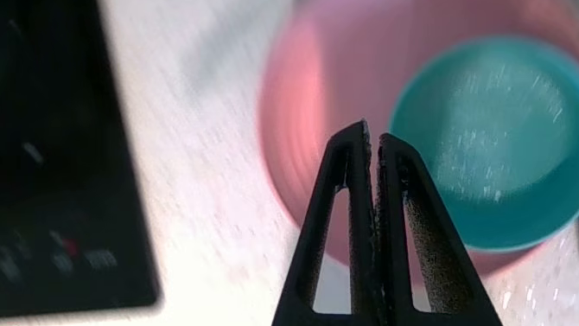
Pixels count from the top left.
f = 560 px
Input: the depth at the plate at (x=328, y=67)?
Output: Approx. 34.4 centimetres
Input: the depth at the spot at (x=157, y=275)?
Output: Approx. 40.2 centimetres
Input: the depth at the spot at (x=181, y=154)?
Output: Approx. 38.4 centimetres
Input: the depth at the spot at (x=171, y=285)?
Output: Approx. 40.3 centimetres
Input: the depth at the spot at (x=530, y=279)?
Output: Approx. 34.2 centimetres
